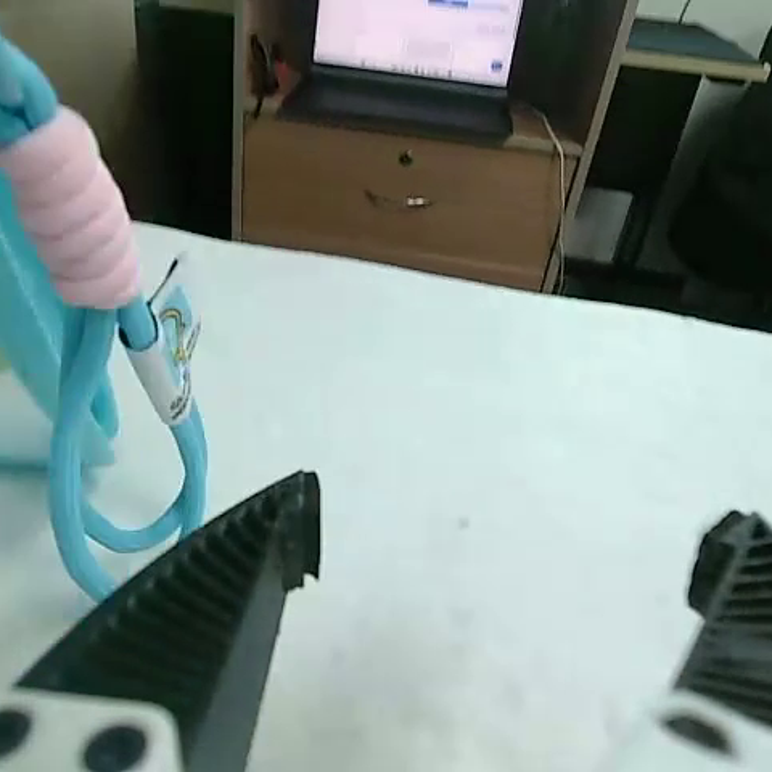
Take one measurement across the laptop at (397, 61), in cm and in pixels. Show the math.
True size ~ 34.1 cm
Edges: (314, 54), (508, 71)
Size in pixels = sqrt((508 - 314)**2 + (71 - 54)**2) = 195 px
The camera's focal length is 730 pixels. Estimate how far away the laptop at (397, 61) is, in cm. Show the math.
Distance from the camera = focal length * true size / size in pixels = 730 * 34.1 / 195 = 127.7 cm
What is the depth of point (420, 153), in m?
1.143
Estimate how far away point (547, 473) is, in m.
0.258
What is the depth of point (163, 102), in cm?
146.0
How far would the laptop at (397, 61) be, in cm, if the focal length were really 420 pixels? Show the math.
Distance from the camera = focal length * true size / size in pixels = 420 * 34.1 / 195 = 73.4 cm
